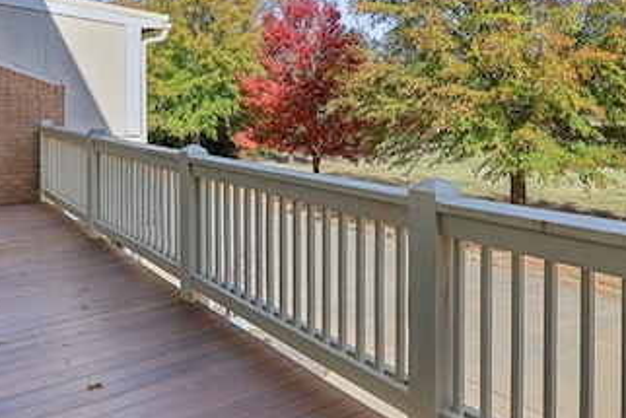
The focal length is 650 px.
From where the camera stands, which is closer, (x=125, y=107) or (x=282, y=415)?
(x=282, y=415)

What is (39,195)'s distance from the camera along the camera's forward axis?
8.11 meters

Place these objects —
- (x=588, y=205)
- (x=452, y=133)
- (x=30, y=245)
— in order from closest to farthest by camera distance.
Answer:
(x=30, y=245) → (x=452, y=133) → (x=588, y=205)

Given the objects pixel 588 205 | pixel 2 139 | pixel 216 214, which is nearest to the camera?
pixel 216 214

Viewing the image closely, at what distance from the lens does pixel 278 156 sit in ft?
74.2

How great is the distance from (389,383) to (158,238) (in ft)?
8.01

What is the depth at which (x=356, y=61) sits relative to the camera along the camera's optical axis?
1229 centimetres

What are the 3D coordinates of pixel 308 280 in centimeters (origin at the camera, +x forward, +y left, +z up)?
(288, 1, -30)

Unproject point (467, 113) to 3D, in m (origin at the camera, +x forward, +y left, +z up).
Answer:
(9.29, -2.30, 1.42)

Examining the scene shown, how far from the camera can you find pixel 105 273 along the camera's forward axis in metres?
4.80

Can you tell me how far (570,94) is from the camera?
8.74 meters

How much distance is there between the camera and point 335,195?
2.59 metres

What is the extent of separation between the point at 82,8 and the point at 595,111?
7404 millimetres

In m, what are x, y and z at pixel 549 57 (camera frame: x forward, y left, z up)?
(8.62, -3.33, 2.14)

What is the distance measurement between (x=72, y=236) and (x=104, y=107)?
3.52m

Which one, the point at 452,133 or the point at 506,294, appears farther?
the point at 452,133

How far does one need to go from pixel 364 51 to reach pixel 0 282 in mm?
7848

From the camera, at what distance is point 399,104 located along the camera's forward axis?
9.88 m

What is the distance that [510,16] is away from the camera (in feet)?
29.4

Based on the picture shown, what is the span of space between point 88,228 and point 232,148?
14.9 metres

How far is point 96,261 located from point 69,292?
0.78 m

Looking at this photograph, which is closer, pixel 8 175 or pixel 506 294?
pixel 506 294

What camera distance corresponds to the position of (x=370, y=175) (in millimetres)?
18127
